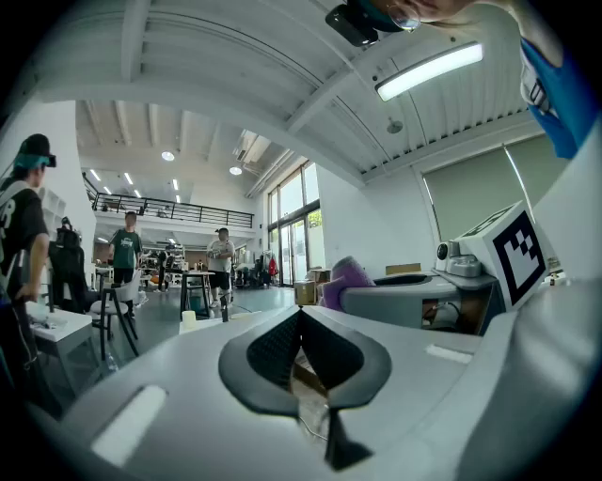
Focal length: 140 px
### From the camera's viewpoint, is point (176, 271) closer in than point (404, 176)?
yes

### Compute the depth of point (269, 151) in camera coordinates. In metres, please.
5.10 m

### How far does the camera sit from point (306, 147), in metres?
1.73 m

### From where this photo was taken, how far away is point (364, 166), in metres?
2.55 m

